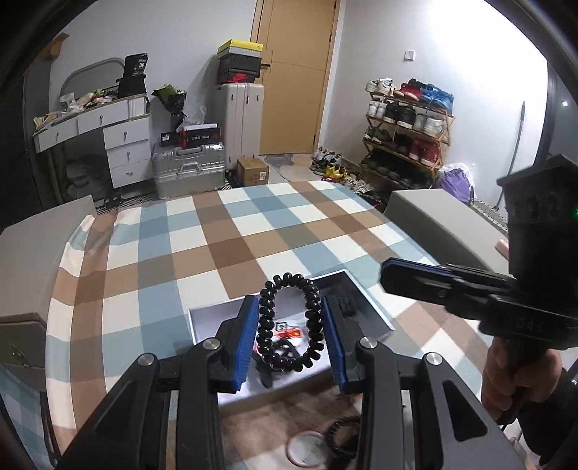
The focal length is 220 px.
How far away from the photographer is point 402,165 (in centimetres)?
145.9

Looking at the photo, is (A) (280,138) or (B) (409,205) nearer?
(B) (409,205)

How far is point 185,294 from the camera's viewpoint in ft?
0.899

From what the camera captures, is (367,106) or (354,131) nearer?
(367,106)

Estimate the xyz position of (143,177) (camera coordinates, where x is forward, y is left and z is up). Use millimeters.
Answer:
(1286, 1044, 496)

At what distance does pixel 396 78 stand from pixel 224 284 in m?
2.029

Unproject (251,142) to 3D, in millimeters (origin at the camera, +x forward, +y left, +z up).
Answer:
(1517, 283, 776)

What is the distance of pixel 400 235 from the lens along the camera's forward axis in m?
0.453

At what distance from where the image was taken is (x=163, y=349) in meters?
0.206

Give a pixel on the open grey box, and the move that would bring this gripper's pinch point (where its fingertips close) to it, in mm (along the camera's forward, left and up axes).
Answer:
(376, 315), offset (83, -91, -37)

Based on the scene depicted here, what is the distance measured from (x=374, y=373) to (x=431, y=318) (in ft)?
0.991

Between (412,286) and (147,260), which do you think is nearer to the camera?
(412,286)

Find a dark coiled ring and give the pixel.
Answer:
(340, 434)

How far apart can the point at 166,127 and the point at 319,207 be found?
1.695 meters

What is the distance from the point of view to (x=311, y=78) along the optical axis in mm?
1809

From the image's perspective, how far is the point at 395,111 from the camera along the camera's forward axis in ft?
3.873

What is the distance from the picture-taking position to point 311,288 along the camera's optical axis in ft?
0.424

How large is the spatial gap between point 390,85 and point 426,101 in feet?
1.173

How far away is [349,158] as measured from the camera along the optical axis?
2089mm

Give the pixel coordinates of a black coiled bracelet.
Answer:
[289, 322]
